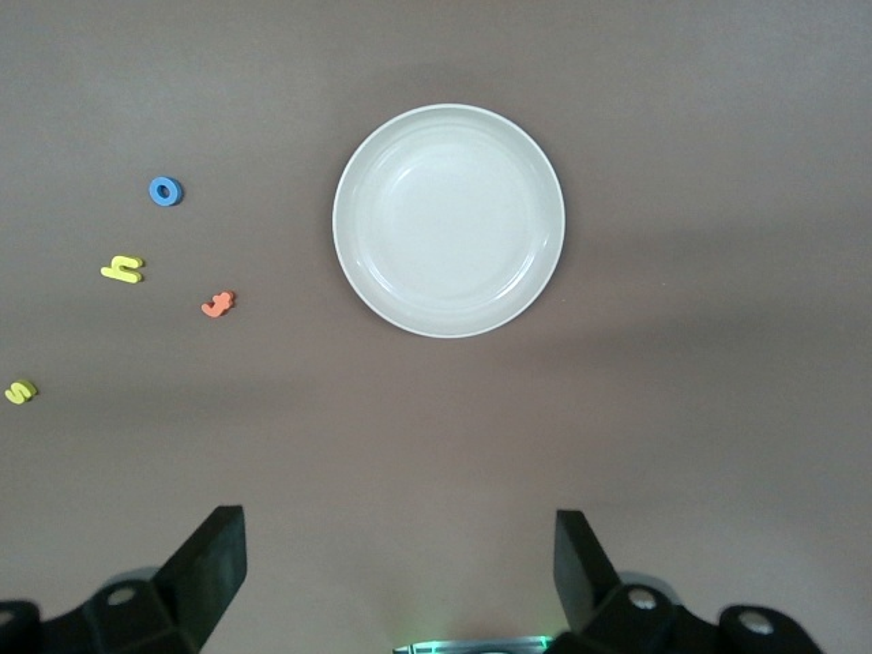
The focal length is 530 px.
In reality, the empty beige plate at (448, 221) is 19.7 cm wide.
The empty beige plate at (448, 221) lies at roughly 46.7 cm from the camera.
